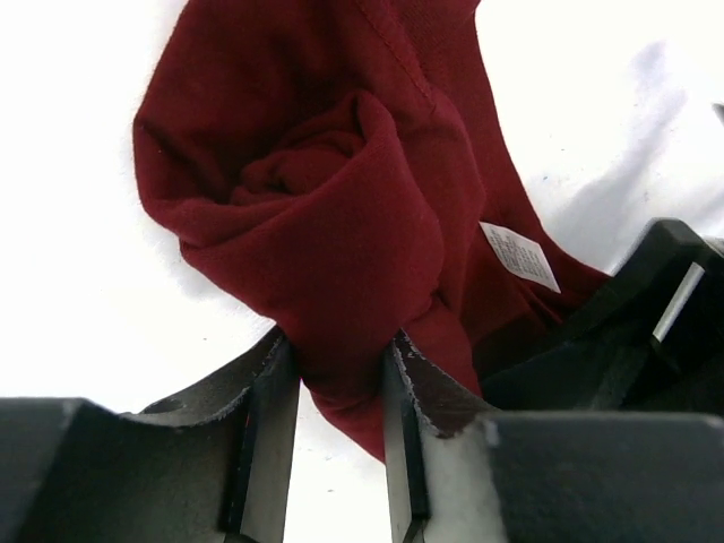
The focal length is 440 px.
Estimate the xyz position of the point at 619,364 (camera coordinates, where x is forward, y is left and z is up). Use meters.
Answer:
(0.190, -0.112, -0.039)

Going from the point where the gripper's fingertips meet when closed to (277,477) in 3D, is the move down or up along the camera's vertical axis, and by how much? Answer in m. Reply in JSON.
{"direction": "down", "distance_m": 0.033}

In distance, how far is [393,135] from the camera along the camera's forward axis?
0.413ft

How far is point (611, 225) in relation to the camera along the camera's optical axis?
0.226 meters

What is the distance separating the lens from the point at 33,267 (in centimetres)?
13.4

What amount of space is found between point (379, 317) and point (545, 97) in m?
0.121

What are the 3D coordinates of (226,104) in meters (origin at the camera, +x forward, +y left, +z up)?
(0.127, 0.038, 0.049)

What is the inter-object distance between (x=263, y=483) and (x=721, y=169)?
0.922 ft

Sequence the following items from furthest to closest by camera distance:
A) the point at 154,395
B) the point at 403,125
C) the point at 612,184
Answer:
the point at 612,184 → the point at 154,395 → the point at 403,125

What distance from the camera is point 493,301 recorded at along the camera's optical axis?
204 mm

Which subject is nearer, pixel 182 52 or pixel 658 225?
pixel 182 52

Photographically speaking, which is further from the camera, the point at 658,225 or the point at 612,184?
the point at 612,184

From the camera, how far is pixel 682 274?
6.51 inches

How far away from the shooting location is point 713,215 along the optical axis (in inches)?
10.04

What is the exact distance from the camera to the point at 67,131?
123 mm

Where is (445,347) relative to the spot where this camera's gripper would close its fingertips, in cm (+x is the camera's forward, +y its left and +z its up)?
(1.8, -3.8, -1.0)

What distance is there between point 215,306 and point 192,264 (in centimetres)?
4.1

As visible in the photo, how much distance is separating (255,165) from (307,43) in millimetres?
38

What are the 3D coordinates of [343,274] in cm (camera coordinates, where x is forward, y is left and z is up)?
(12.0, 0.5, 0.0)

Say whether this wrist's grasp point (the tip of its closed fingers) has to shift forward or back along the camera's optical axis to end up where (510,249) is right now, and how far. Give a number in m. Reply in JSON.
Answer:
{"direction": "forward", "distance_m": 0.044}

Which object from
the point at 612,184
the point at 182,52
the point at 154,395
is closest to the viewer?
the point at 182,52

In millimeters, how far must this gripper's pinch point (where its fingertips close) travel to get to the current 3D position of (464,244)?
60

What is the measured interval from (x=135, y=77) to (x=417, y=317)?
0.116m

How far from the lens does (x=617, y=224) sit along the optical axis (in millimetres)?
228

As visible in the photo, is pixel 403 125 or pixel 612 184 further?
pixel 612 184

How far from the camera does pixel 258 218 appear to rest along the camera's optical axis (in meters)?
0.118

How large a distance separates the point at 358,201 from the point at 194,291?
75 millimetres
